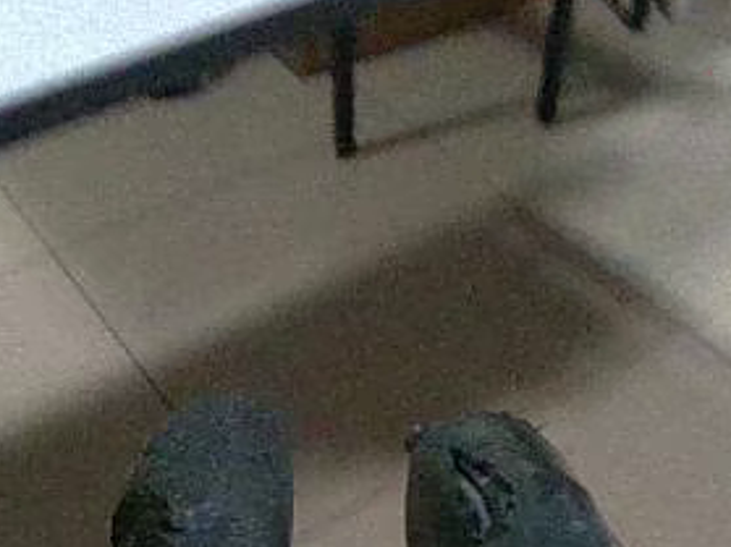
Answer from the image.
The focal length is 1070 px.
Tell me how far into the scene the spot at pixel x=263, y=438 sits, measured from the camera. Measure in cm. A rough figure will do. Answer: 8 centimetres.
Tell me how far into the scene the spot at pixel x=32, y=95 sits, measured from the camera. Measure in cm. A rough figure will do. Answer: 29 centimetres.
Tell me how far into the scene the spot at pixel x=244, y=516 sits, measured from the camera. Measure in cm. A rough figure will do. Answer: 7 centimetres.
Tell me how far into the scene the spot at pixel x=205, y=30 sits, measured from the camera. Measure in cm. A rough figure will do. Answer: 32 centimetres.
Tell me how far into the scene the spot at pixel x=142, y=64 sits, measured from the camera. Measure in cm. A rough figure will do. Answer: 31 centimetres.
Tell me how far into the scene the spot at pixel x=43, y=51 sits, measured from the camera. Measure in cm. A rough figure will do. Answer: 31 centimetres.
